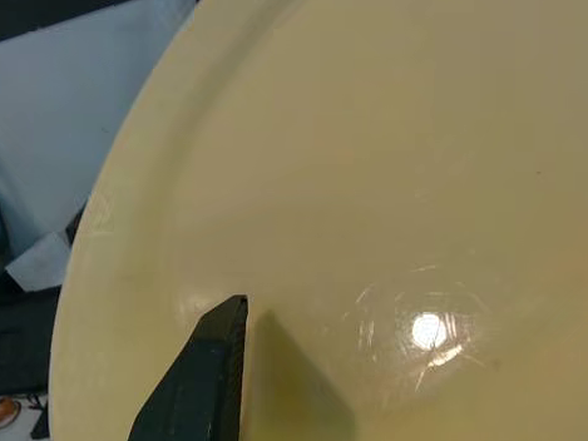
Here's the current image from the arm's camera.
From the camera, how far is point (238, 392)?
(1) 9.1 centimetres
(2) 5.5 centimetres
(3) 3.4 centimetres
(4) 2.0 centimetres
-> 1
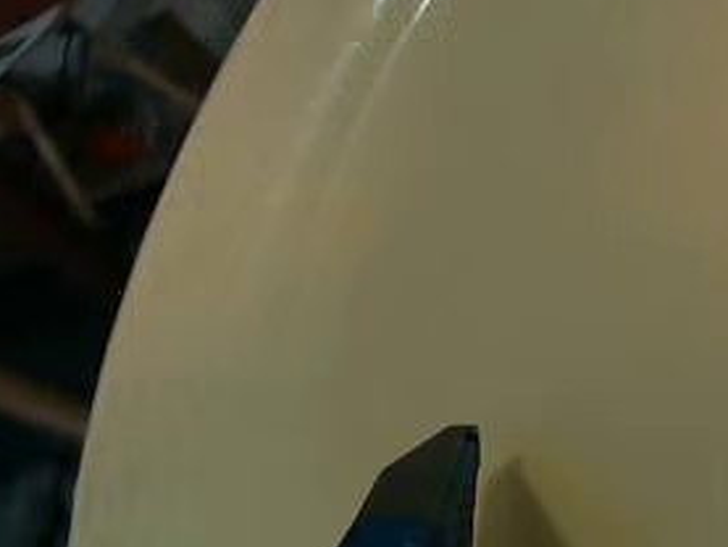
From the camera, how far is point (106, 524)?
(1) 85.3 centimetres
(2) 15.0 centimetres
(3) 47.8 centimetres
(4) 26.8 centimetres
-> 2
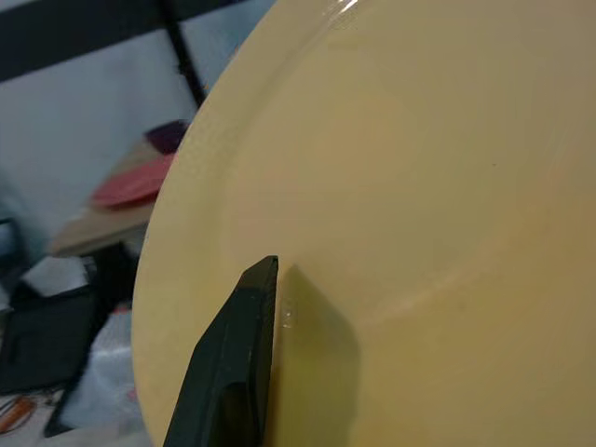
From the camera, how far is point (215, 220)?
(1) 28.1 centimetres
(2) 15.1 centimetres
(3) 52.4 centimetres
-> 2
